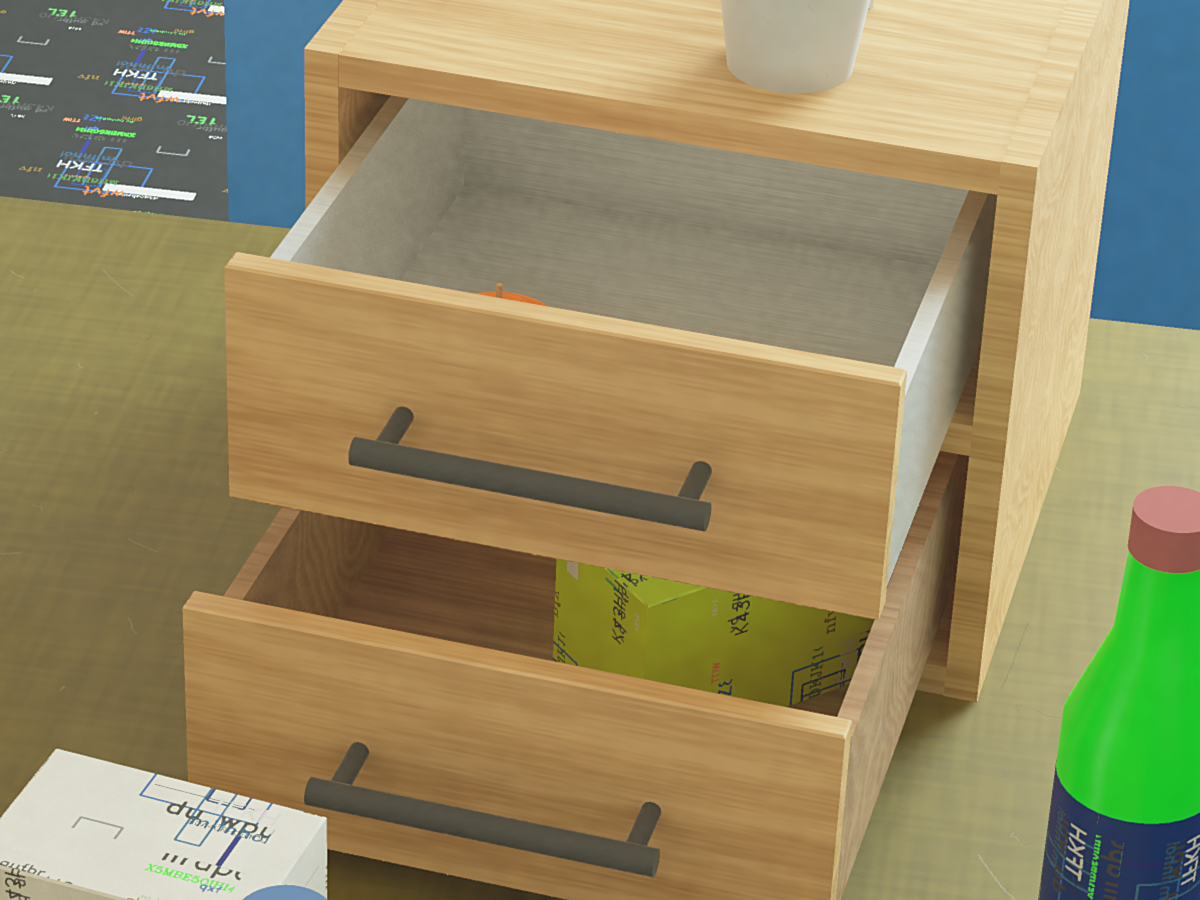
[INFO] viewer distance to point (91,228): 1.9 m
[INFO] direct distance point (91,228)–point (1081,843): 0.8 m
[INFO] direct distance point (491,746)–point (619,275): 0.3 m
